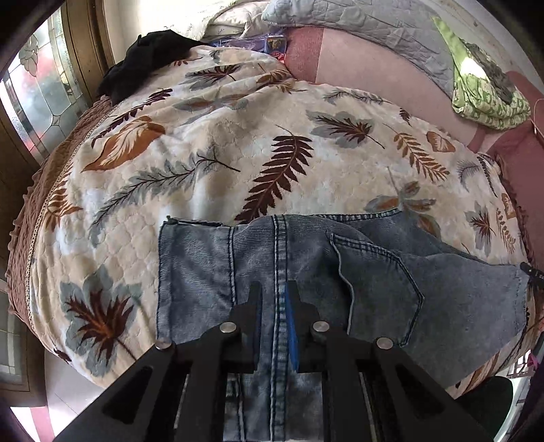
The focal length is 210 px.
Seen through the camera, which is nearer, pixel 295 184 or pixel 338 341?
pixel 338 341

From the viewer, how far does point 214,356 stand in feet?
0.199

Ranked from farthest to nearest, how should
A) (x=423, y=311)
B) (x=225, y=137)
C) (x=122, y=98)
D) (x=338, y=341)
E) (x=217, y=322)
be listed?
(x=122, y=98) → (x=225, y=137) → (x=423, y=311) → (x=217, y=322) → (x=338, y=341)

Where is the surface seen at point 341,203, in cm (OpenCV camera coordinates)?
(9.2, -3.9, 26.0)

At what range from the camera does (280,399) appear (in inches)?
4.88

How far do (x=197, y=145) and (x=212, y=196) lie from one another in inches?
3.41

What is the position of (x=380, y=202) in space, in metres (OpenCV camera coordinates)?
(0.159, -0.044, 0.270)

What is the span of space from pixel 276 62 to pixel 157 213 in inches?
20.59

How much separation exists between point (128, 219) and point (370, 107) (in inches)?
22.18

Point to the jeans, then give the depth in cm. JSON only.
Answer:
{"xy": [340, 272], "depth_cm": 16.3}

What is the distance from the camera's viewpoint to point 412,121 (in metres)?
0.427

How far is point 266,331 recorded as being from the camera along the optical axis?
146mm

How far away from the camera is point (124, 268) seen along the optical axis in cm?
18.5

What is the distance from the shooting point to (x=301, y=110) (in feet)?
1.167

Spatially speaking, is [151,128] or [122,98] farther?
[122,98]

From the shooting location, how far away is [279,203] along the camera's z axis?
0.815 ft

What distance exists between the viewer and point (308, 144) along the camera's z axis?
30.4 centimetres

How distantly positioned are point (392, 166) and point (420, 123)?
331mm
